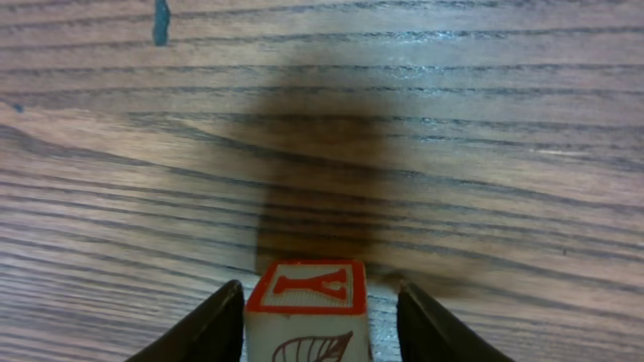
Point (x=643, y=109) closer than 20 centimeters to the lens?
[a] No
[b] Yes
b

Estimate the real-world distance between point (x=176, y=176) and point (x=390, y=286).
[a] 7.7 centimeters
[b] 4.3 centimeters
a

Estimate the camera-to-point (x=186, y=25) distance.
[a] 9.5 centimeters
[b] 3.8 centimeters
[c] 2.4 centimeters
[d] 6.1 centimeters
a

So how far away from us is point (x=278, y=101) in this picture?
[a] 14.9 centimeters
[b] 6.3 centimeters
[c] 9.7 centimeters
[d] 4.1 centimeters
c

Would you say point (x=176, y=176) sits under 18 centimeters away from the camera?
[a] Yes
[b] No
a

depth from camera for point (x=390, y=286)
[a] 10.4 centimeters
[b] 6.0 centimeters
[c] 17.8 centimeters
a

